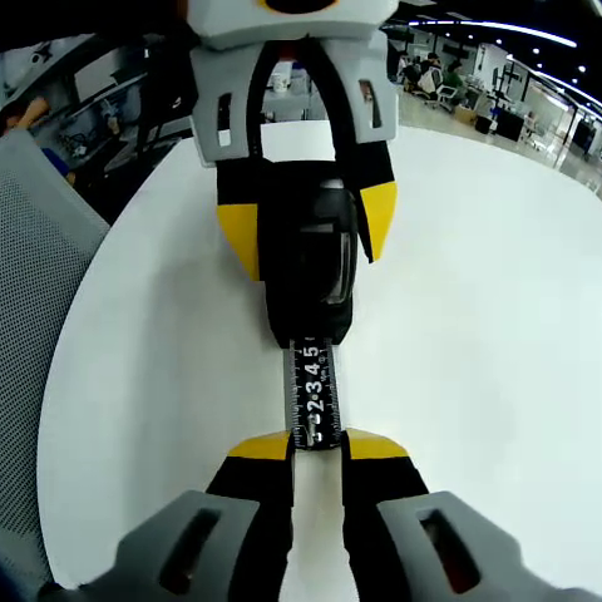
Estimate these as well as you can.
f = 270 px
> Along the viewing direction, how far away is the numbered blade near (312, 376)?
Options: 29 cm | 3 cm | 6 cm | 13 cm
13 cm
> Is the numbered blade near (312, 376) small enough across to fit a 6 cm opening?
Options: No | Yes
Yes
